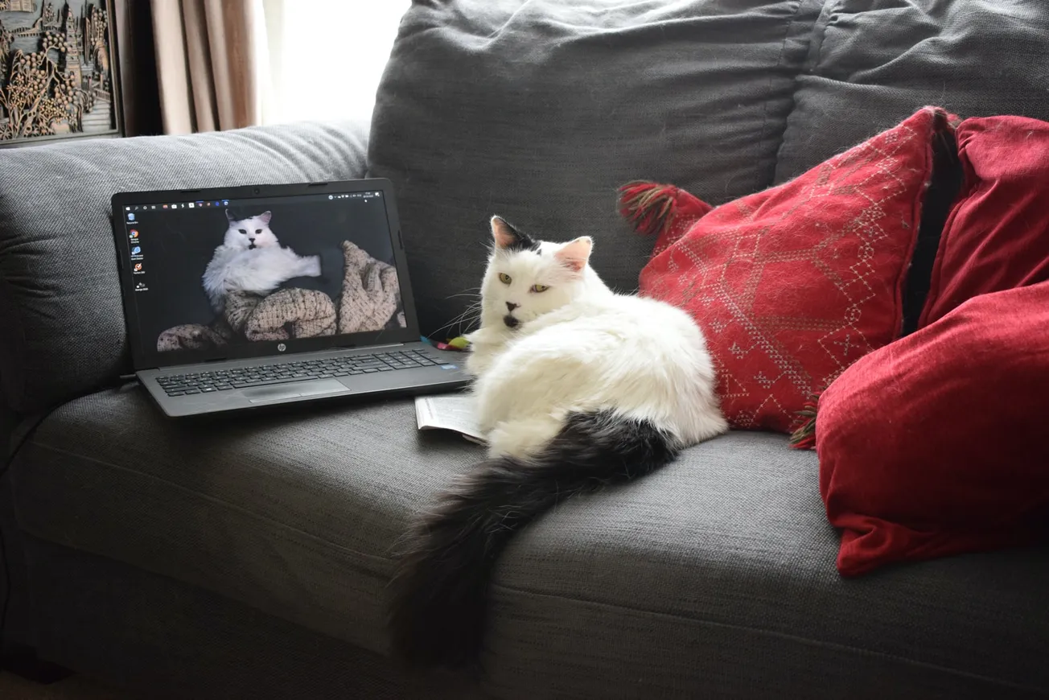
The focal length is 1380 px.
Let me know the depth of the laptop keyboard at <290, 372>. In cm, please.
165.4 cm.
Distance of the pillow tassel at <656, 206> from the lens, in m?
1.728 m.
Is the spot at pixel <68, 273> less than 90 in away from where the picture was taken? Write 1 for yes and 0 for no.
1
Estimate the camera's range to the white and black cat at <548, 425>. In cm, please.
144.1 cm.
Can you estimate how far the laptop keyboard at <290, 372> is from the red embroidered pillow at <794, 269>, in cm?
60.2 cm.
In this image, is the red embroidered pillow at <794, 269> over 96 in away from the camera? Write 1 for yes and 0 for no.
0
